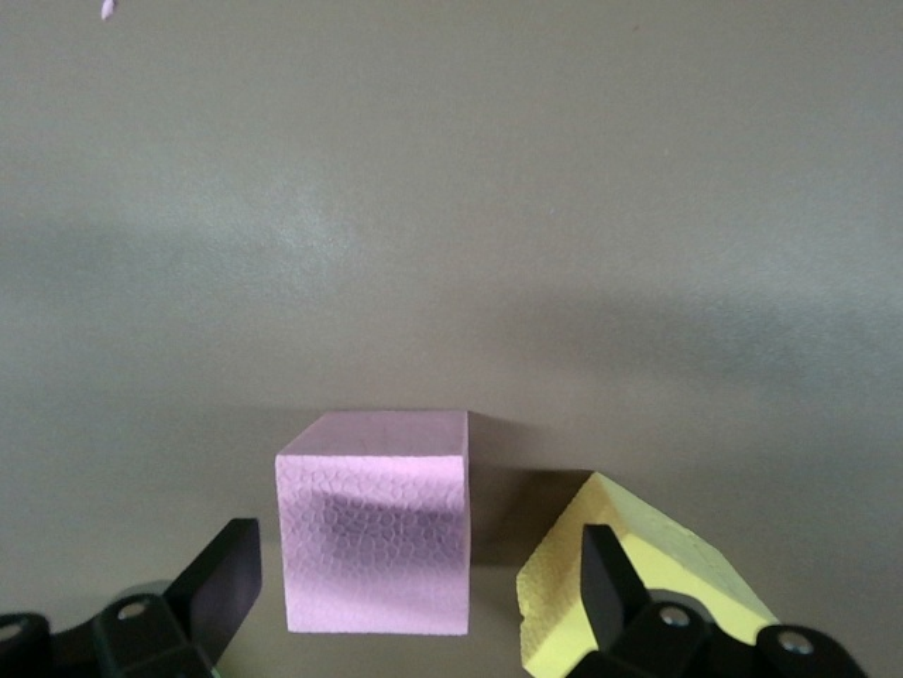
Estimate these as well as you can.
Does the hand's line of travel pass the tilted yellow block at pixel (683, 555) at a distance of 40 millimetres or less? Yes or no?
no
Moving forward 40 millimetres along where it's aimed, does the hand stay short of the tilted yellow block at pixel (683, 555)? Yes or no?
no
